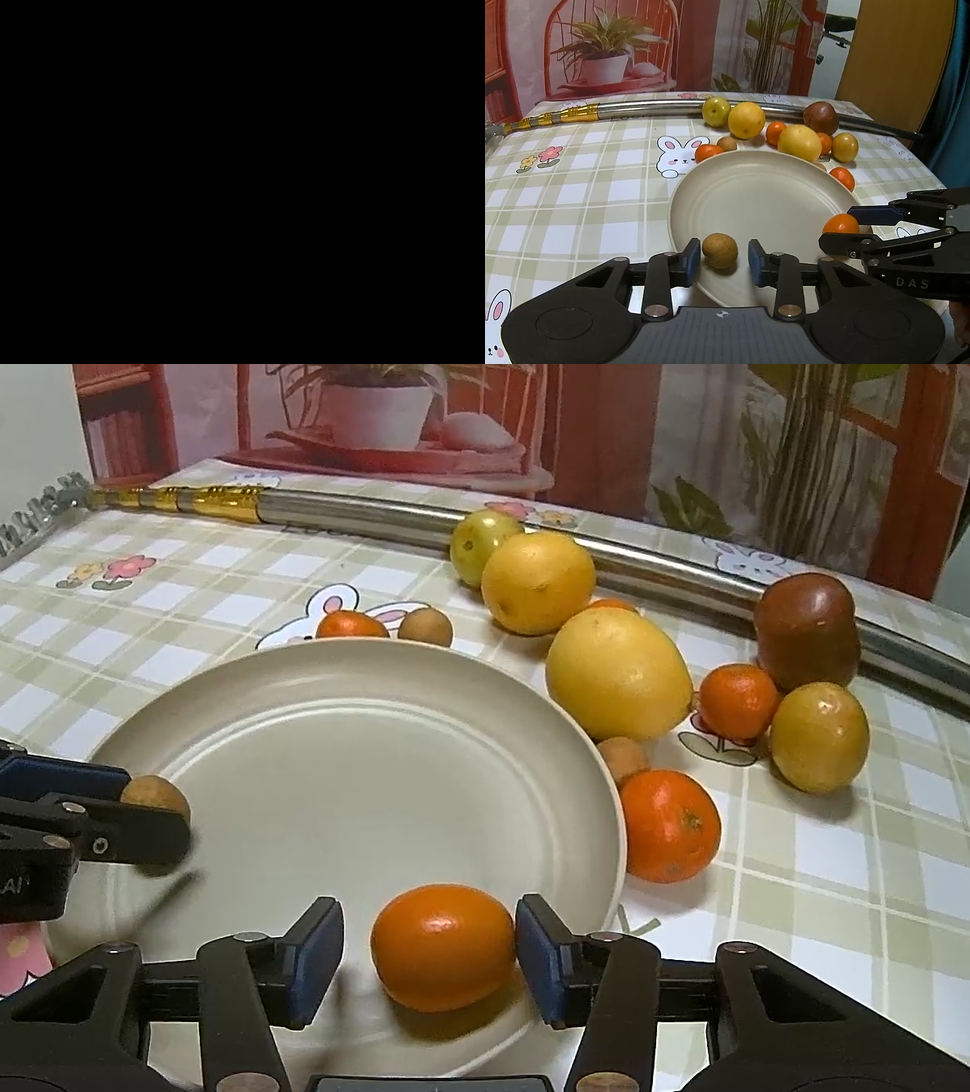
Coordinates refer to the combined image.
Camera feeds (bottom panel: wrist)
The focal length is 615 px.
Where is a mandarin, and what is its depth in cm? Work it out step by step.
Pixel: (444, 948)
Edge pixels: (436, 884), (449, 1012)
Apparent span = √((449 − 436)² + (1012 − 884)²) = 129 px
Real span ≈ 3.4 cm
Depth = focal length × real span / apparent span = 615 × 3.4 / 129 = 16.2 cm
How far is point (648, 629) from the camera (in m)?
0.227
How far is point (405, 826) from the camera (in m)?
0.217
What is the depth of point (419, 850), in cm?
21.0
